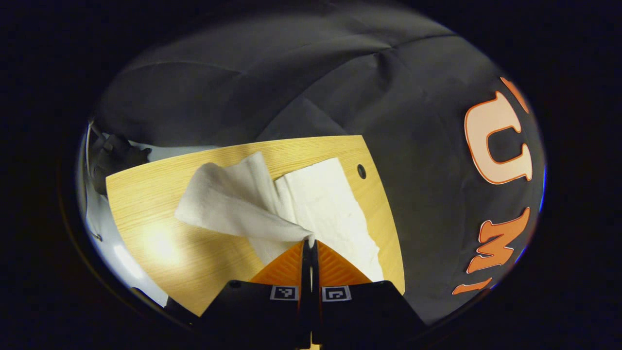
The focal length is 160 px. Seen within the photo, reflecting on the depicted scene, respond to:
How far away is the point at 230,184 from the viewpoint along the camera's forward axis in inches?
8.79

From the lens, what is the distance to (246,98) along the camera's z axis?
0.455 metres

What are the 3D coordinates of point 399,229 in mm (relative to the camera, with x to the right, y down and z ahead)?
(397, 259, 580)

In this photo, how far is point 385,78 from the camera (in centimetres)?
39.2

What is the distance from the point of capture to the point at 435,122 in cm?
36.0

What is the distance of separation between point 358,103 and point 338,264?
60.2 centimetres

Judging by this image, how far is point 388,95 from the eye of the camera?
43.1 cm

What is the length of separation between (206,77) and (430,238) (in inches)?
40.39

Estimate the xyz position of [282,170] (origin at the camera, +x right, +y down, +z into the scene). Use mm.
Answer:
(-59, -17, 323)

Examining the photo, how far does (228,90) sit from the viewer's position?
375 millimetres

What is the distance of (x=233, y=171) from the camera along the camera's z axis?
9.45 inches

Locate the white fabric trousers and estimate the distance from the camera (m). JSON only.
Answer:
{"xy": [320, 204], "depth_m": 0.353}

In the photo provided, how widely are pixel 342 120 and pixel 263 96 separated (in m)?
0.347

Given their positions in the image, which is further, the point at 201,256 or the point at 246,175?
the point at 246,175

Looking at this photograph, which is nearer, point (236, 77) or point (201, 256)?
point (201, 256)

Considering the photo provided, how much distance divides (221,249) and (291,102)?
0.620 m

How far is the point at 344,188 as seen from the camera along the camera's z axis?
1.417 ft

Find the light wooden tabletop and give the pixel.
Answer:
(160, 204)

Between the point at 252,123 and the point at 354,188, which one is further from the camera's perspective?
the point at 252,123
